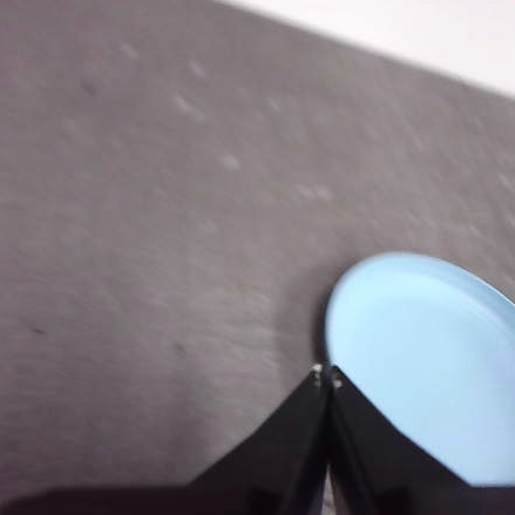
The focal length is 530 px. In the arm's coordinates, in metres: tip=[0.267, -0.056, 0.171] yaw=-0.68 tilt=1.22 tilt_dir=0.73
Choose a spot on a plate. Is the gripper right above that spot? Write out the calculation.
Plate: at (459, 368)
Where the gripper would land: below the image
Gap right in the image ≈ 0.170 m
Gap up in the image ≈ 0.164 m
Image right, in the arm's axes = (cos(yaw), sin(yaw)) = (cos(-0.68), sin(-0.68)) = (0.778, -0.629)
Image up, in the arm's axes = (-sin(yaw), cos(yaw)) = (0.629, 0.778)
Move = gap right × image right + gap up × image up = 0.170 × (0.778, -0.629) + 0.164 × (0.629, 0.778) = (0.235, 0.021) m
Target = tip + move = (0.267, -0.056) + (0.235, 0.021) = (0.502, -0.035) m
Length of the move = √(0.235² + 0.021²) = 0.236 m
Lined up (within 0.02 m)? 0.236 ≥ 0.02, so no
